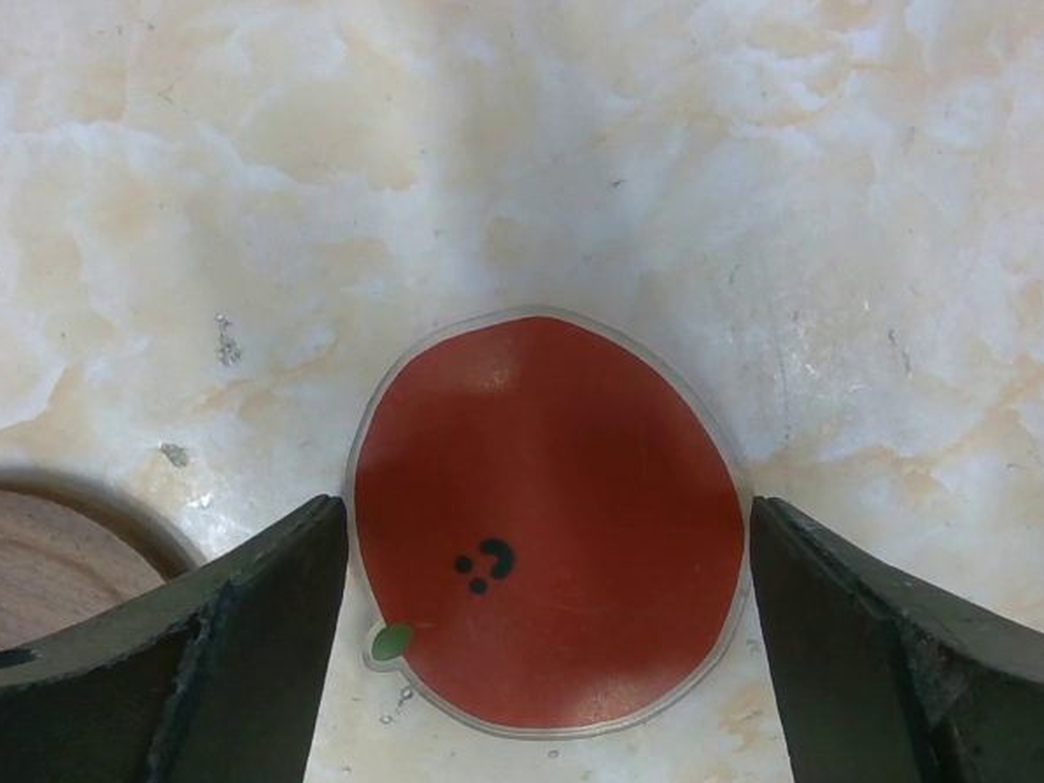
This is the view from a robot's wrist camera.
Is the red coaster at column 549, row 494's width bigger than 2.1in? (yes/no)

yes

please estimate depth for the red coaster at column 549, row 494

Roughly 15.1cm from the viewpoint.

